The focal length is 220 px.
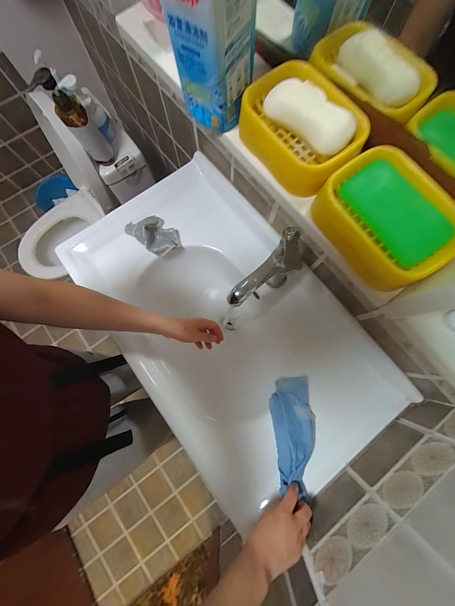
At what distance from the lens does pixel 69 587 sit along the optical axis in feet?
3.456

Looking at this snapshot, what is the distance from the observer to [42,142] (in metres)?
1.349

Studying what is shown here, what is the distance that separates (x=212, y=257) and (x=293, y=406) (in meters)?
0.419

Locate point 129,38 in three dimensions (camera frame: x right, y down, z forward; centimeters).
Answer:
(-13.1, -35.4, 29.2)

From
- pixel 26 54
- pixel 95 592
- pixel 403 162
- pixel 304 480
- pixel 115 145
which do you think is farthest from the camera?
pixel 95 592

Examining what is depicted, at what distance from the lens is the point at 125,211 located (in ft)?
1.907

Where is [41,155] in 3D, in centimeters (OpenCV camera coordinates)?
(-117.2, -93.1, 137.4)

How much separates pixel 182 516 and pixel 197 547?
15.5 centimetres

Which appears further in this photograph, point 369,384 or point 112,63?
point 112,63

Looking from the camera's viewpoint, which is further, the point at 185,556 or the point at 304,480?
the point at 185,556

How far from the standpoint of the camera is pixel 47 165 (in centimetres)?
142.5

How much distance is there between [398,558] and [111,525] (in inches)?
57.11

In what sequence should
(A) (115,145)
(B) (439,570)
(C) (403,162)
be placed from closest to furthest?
(C) (403,162)
(B) (439,570)
(A) (115,145)

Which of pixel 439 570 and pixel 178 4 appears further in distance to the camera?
pixel 439 570

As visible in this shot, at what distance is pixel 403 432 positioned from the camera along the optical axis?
1.425ft

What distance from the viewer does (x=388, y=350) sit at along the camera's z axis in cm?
46.3

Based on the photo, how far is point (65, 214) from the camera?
105.1 centimetres

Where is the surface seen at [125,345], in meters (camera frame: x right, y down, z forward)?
(-0.230, 0.096, 0.494)

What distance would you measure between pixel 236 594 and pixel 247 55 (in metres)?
0.616

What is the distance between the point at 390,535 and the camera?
12.00 inches

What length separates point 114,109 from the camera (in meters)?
0.994

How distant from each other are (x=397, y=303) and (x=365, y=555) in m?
0.366

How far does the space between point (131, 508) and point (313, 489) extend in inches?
47.94
